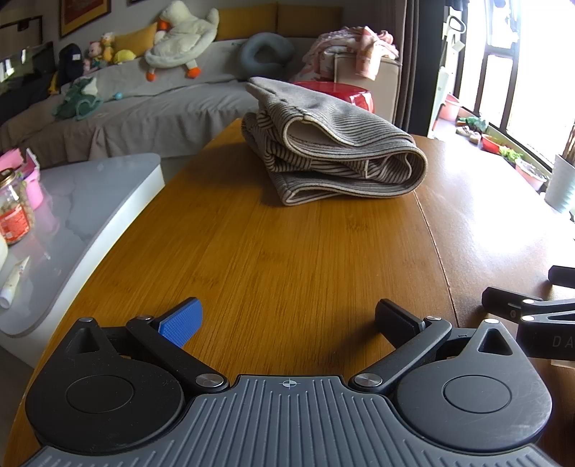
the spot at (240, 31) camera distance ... 50.6 inches
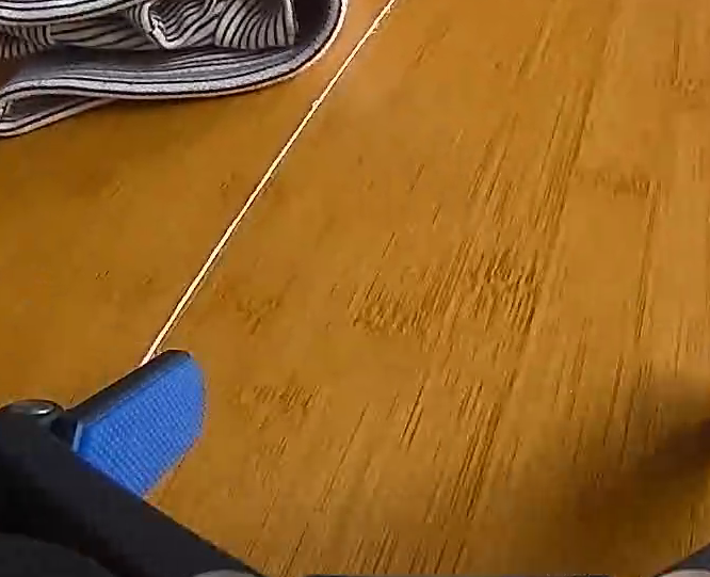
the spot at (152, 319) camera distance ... 8.2 inches
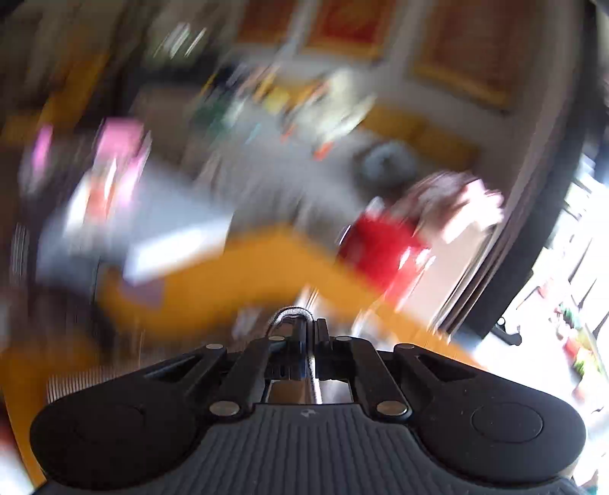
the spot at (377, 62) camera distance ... 62.4 inches
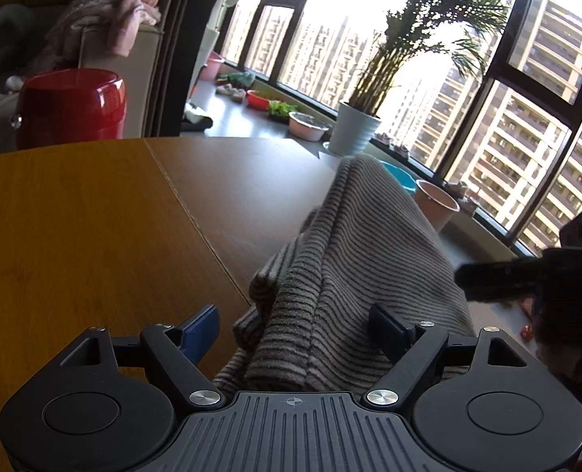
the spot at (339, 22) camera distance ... 86.5 inches
